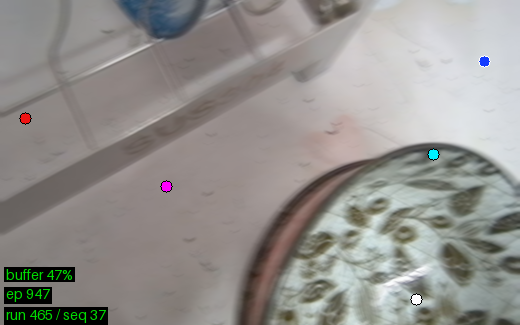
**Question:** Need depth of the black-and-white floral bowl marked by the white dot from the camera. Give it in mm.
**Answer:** 151

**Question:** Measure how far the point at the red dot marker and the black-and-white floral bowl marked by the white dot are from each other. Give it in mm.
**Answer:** 198

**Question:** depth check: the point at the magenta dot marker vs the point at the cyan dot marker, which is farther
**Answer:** point at the magenta dot marker

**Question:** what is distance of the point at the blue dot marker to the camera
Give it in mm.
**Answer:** 226

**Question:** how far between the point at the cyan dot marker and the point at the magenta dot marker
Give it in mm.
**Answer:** 120

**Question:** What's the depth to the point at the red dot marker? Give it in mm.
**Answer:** 164

